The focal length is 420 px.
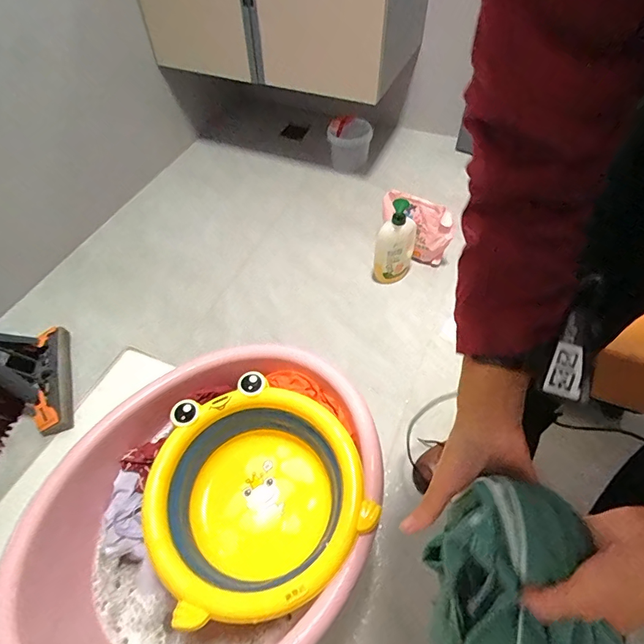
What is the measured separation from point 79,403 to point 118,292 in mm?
360

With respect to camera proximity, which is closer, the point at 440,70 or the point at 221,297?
the point at 221,297

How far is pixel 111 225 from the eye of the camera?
131.6 centimetres

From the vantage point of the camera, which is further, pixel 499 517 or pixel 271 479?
pixel 271 479

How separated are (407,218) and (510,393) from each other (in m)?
0.80

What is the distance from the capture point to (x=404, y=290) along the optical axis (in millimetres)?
1179

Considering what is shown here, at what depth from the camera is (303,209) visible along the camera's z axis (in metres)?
1.41

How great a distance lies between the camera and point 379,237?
3.601 ft

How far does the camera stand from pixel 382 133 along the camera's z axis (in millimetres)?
1561

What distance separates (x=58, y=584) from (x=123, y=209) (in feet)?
3.58

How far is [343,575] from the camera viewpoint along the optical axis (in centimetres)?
52.2

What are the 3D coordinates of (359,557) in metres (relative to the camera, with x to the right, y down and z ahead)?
(0.047, 0.298, 0.535)

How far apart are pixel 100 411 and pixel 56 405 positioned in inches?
3.62

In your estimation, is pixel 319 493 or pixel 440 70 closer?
pixel 319 493

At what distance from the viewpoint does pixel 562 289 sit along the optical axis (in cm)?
32.3

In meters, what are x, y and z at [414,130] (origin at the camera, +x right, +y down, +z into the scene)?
(0.336, -0.699, 1.537)

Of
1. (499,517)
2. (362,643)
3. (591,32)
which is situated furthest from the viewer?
(362,643)

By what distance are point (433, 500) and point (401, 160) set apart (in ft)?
4.54

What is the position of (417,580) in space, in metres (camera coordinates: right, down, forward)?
(0.179, 0.482, 0.787)

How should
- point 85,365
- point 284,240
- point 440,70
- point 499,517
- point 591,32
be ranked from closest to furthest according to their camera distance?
point 591,32, point 499,517, point 85,365, point 284,240, point 440,70

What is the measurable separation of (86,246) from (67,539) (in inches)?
34.19

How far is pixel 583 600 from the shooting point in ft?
0.89

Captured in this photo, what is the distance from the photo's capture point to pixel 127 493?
2.152ft
